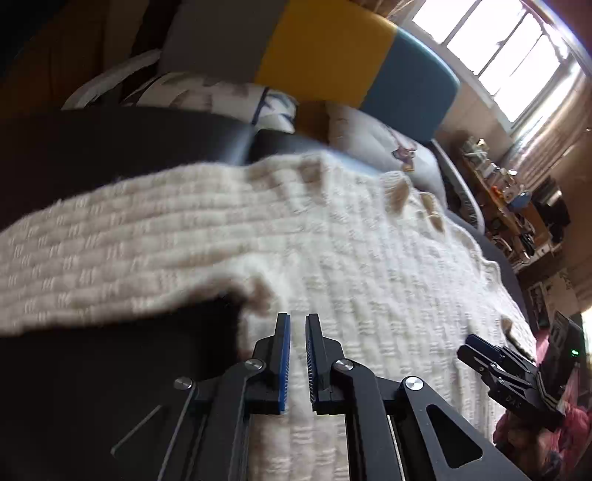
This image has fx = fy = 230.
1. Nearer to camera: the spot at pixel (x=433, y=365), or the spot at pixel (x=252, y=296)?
spot at pixel (x=252, y=296)
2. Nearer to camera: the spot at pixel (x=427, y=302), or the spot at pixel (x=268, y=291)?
spot at pixel (x=268, y=291)
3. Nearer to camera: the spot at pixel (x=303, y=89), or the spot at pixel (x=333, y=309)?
spot at pixel (x=333, y=309)
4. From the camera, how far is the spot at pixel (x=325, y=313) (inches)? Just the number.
6.0
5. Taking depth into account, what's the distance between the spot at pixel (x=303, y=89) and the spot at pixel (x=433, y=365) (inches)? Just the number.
32.0
